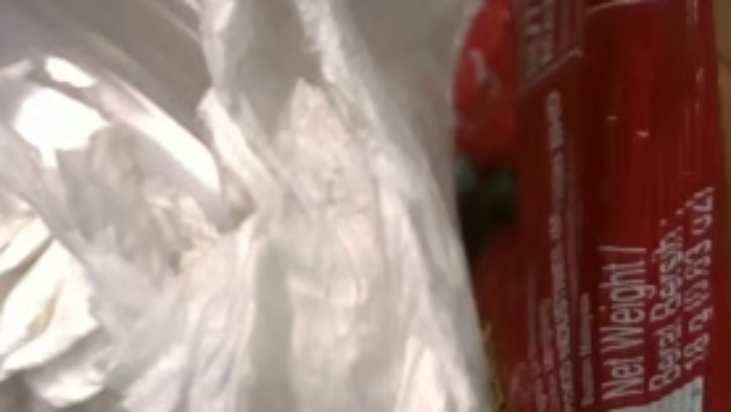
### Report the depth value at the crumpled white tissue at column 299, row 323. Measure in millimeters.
92 millimeters.

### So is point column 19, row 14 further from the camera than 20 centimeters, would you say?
Yes.

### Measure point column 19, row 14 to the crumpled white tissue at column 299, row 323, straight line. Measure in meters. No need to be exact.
0.34 meters.

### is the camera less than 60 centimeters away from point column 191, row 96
Yes.

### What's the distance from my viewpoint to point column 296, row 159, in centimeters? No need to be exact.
9 centimeters.

